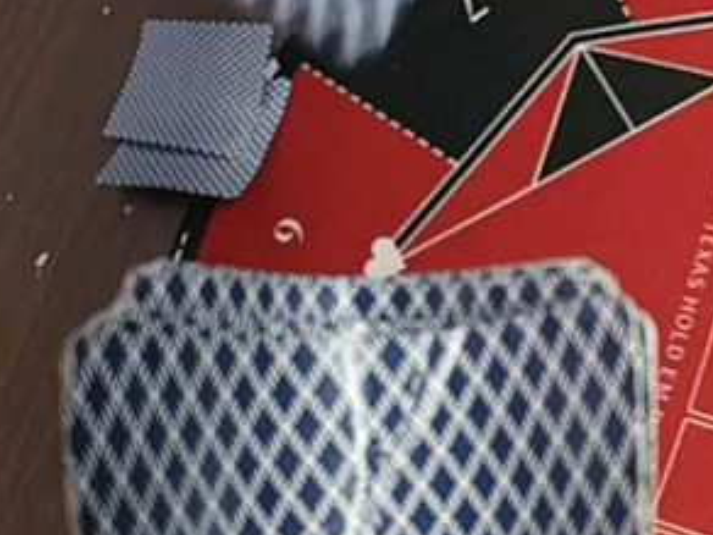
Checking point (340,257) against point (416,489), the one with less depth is point (416,489).
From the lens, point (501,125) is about 30.3 centimetres away.
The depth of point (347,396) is 6.2 centimetres.
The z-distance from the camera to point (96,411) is 6.4 centimetres.
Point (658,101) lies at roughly 28.1 centimetres from the camera.
